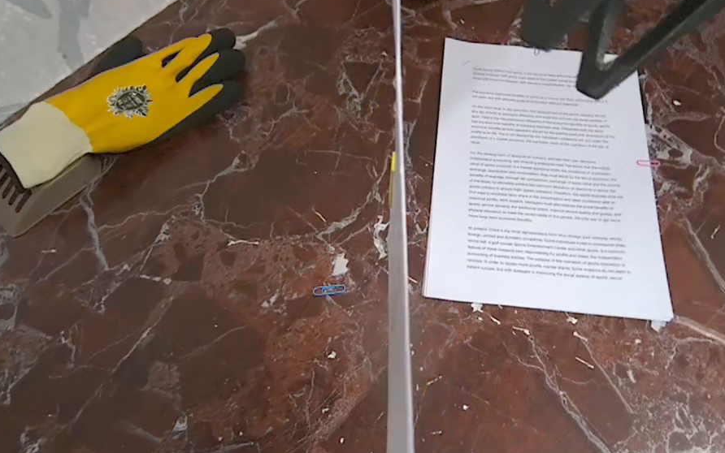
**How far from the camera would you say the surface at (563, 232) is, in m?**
approx. 0.489 meters

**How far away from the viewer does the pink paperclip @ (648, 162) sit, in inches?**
approx. 20.6 inches

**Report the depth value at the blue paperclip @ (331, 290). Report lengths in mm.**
approx. 477 millimeters

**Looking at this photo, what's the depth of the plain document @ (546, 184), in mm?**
approx. 518 millimeters

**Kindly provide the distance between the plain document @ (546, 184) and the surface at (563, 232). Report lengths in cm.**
approx. 5.2 centimeters

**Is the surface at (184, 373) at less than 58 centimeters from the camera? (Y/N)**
Y

